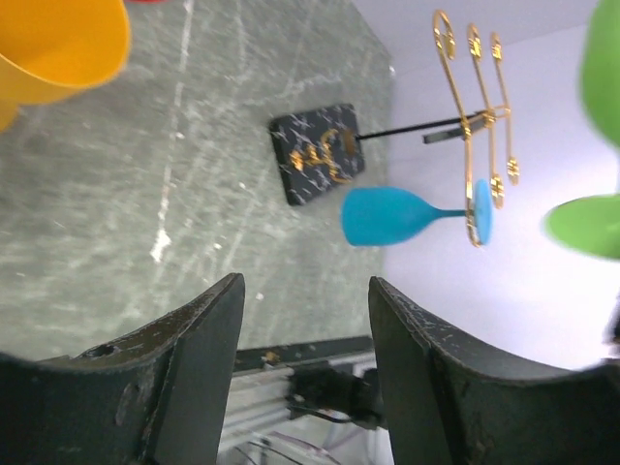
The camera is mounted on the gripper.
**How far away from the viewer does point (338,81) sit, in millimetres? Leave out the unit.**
752

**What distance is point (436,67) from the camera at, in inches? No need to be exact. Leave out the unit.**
38

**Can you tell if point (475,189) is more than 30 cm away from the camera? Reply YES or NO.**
YES

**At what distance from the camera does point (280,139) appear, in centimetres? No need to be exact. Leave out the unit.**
57

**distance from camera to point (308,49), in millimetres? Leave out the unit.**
668

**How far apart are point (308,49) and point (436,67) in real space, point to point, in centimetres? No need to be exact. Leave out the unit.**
45

